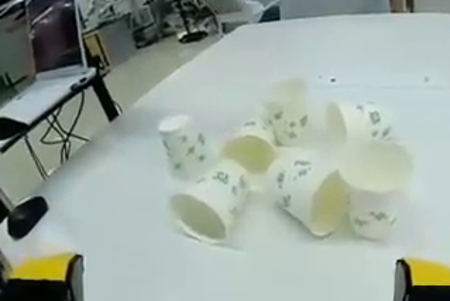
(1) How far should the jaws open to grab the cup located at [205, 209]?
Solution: ~6.2 cm.
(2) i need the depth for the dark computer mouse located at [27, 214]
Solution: ~42.2 cm.
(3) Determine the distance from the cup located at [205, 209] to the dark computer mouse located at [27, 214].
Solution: ~37.2 cm.
